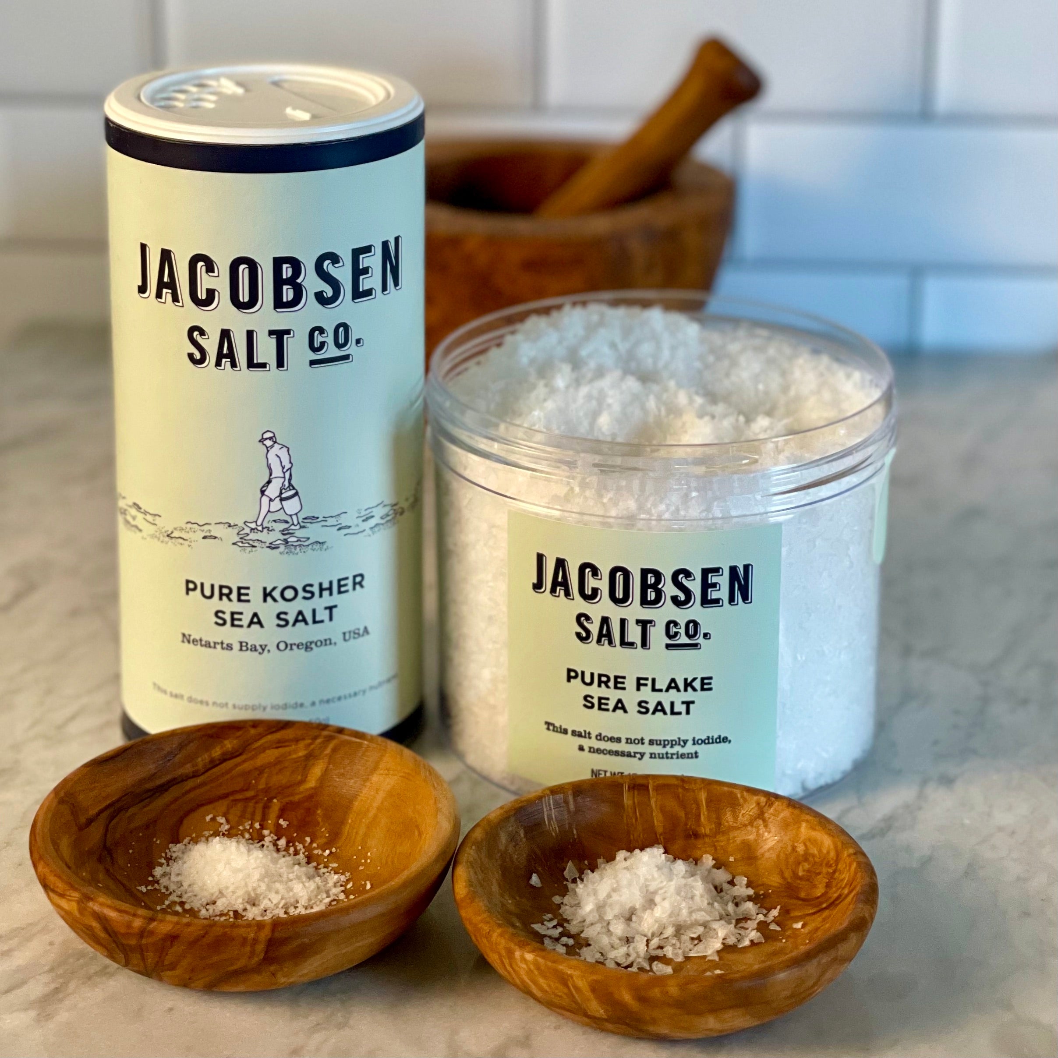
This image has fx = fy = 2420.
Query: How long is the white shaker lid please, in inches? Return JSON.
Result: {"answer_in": 3.1}
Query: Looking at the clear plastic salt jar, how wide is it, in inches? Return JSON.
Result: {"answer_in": 4.5}
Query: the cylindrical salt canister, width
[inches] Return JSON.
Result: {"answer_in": 3.0}
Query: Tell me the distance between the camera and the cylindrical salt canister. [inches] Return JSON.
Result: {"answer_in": 23.9}
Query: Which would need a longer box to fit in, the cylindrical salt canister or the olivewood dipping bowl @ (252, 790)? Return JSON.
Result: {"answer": "cylindrical salt canister"}
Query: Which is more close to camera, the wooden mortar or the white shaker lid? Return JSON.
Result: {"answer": "white shaker lid"}
